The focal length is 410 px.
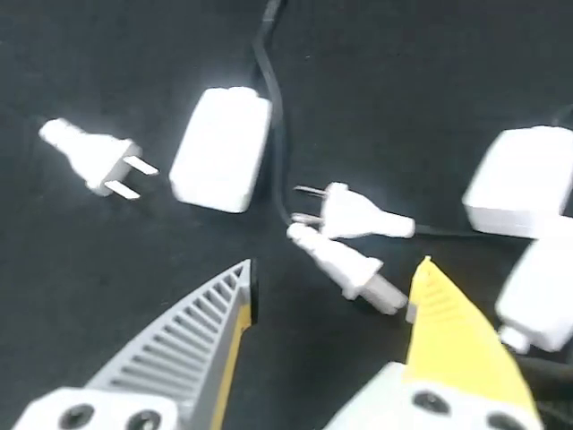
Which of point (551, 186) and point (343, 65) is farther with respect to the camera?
point (343, 65)

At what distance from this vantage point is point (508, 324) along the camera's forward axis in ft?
0.541

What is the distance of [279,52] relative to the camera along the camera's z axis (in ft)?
0.668

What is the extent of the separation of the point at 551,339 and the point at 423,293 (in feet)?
0.288

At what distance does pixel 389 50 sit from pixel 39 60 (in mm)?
170

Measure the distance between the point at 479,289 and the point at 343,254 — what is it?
0.218 feet

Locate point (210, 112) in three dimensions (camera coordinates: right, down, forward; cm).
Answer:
(-2.8, -4.1, 17.1)

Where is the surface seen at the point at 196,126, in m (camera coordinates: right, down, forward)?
(-0.033, -0.034, 0.168)

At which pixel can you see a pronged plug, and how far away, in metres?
[358, 213], 0.174 metres

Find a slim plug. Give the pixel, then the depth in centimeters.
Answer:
(345,268), 16.0 centimeters

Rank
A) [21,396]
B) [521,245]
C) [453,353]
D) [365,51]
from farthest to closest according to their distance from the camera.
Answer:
1. [365,51]
2. [521,245]
3. [21,396]
4. [453,353]

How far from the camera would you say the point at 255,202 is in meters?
0.182

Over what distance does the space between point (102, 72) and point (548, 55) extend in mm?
228

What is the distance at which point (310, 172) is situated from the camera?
188mm

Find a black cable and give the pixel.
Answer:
(278,136)

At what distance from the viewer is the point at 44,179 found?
17.8 cm

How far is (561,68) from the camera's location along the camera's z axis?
0.214 metres

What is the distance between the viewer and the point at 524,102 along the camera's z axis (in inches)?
8.14

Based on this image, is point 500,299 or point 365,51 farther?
point 365,51

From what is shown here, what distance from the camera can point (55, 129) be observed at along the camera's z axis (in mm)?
178
